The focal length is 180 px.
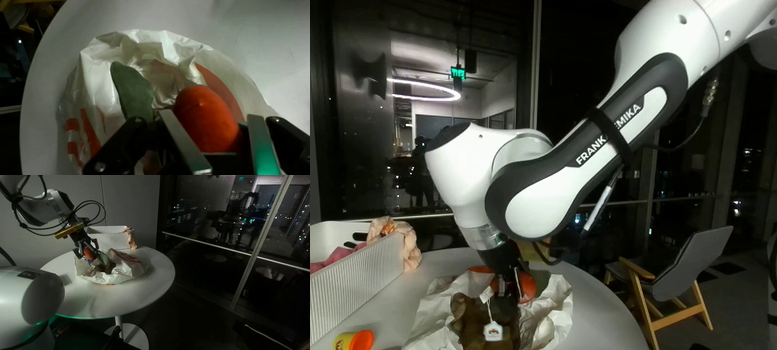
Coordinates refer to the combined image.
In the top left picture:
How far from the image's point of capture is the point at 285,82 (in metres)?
0.255

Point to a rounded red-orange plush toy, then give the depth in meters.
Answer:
(205, 114), 0.121 meters

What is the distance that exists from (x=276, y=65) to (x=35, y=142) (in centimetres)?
60.1

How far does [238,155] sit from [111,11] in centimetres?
37.9

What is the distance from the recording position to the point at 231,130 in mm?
107

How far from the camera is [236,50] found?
0.280 m

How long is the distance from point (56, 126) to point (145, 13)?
1.188 feet

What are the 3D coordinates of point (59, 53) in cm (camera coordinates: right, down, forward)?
(-24.7, -8.9, 45.3)

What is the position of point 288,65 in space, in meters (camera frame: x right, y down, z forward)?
(0.188, -0.032, 0.253)

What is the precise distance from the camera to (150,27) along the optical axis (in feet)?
1.133

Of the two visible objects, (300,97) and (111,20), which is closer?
(300,97)

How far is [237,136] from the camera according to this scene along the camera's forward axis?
0.332ft

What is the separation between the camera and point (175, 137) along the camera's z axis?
0.098 m

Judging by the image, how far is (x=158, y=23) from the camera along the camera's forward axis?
0.338 metres

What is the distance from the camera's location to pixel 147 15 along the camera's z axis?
347 millimetres

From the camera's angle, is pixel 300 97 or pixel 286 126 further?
pixel 300 97

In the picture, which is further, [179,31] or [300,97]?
[179,31]

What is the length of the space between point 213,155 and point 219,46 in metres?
0.237
